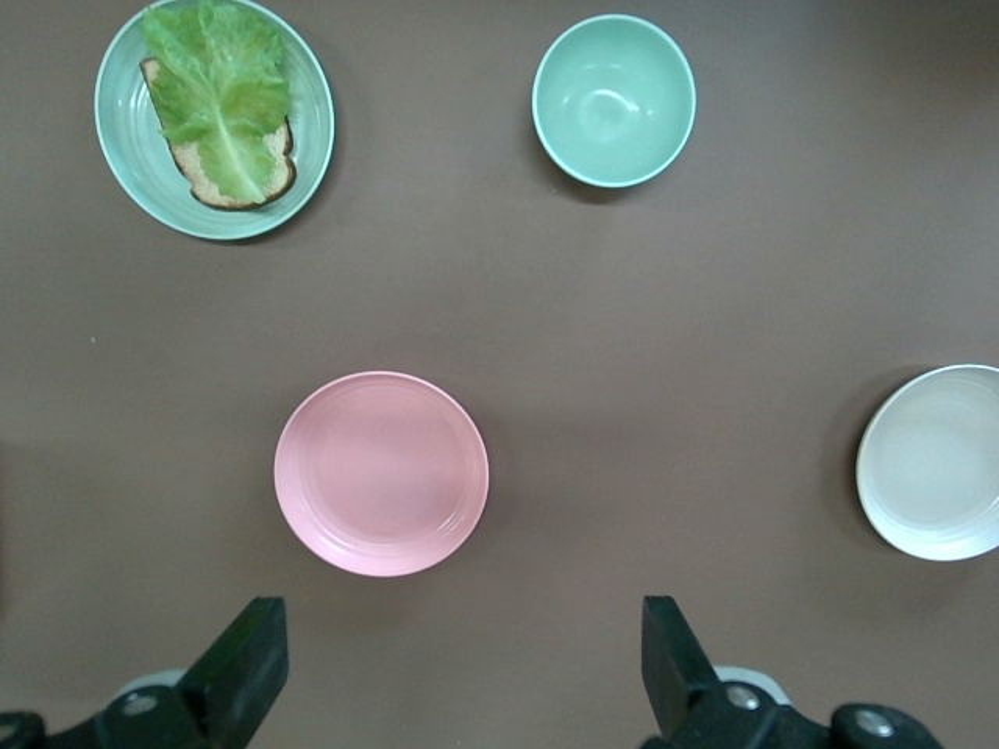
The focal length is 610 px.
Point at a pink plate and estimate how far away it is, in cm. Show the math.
Pixel: (380, 464)
Edges: (275, 474), (487, 474)
Span in pixels = 487 − 275 = 212 px
Physical span ≈ 19.8 cm
Distance from the camera = focal length × physical span ÷ span in pixels = 610 × 19.8 ÷ 212 = 57.0 cm
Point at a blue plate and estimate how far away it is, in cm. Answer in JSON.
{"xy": [136, 152], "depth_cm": 52.5}
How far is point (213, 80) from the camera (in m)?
0.498
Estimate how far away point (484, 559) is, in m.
0.603
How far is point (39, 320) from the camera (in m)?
0.554
